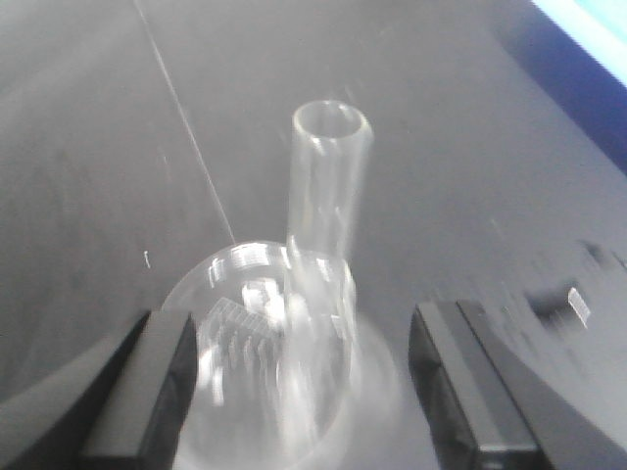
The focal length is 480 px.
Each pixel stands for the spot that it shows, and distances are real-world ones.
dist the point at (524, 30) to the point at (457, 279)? 0.162m
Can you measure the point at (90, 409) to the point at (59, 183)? 0.361m
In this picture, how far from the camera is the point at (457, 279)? 0.252m
